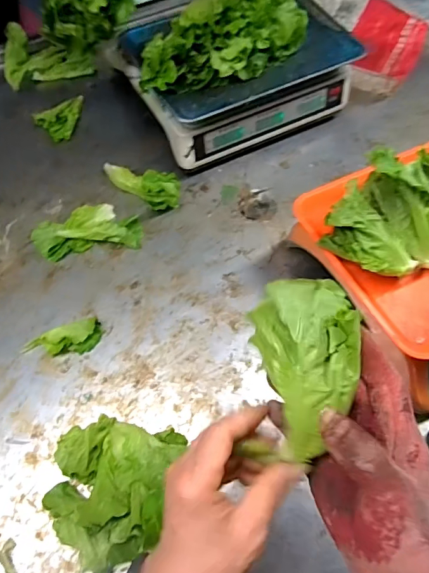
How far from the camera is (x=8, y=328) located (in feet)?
1.836

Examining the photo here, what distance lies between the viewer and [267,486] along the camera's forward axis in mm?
284

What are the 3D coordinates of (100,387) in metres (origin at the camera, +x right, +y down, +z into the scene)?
(-0.147, 0.130, 0.530)

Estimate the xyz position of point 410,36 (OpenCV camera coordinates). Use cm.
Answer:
(37.9, -48.6, 90.1)

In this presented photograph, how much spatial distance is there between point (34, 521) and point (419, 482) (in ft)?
1.333

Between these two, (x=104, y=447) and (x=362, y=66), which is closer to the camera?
(x=104, y=447)

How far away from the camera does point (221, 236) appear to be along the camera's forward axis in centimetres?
64.9

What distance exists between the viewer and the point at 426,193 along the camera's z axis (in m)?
0.479

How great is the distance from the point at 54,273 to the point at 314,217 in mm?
364

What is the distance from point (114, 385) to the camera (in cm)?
53.3

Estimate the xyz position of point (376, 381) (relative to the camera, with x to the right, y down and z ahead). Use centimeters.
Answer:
(10.7, 6.4, 29.4)

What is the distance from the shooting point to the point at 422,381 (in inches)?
19.93

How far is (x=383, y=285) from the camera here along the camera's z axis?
0.501m

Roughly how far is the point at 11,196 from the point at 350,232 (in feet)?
1.660

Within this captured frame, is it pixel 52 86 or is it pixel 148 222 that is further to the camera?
pixel 52 86

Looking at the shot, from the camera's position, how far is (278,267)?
63.5 cm

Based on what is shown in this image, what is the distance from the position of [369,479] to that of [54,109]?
0.740 m

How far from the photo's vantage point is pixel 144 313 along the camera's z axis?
58.7 cm

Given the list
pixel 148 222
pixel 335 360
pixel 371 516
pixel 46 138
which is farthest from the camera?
pixel 46 138

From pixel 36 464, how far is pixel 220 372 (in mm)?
250

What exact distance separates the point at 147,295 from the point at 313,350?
359 mm

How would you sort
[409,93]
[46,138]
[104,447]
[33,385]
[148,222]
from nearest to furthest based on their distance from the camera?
[104,447] → [33,385] → [148,222] → [46,138] → [409,93]

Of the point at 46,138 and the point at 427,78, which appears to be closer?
the point at 46,138
